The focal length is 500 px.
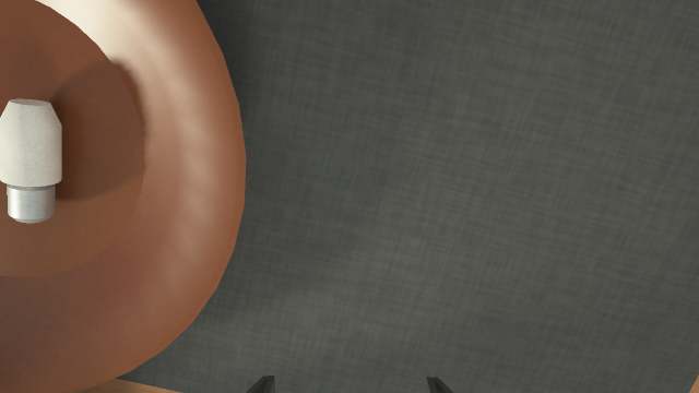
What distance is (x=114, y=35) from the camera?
0.157 metres

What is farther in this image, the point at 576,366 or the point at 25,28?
the point at 576,366

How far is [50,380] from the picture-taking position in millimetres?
177

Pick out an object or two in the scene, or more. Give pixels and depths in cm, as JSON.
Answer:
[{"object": "plug", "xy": [31, 158], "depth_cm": 15.6}]

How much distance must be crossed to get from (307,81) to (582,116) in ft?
0.315

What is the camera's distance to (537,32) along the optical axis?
0.538ft

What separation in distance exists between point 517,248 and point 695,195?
66mm

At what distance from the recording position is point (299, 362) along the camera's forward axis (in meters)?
0.200

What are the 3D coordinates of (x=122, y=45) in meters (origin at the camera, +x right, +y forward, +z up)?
(-0.072, 0.158, 0.048)

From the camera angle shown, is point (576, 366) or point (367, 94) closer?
point (367, 94)

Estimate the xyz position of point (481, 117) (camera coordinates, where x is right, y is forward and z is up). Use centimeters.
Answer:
(4.6, 17.2, 2.7)

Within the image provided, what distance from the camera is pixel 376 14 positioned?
0.533ft

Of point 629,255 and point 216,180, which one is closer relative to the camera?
point 216,180

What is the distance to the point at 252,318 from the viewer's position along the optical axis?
7.64 inches

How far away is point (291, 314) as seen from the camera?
194 mm

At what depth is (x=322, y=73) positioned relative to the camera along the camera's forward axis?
0.168 metres

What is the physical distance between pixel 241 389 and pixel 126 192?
9.2 centimetres

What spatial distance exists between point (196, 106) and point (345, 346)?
0.355 ft
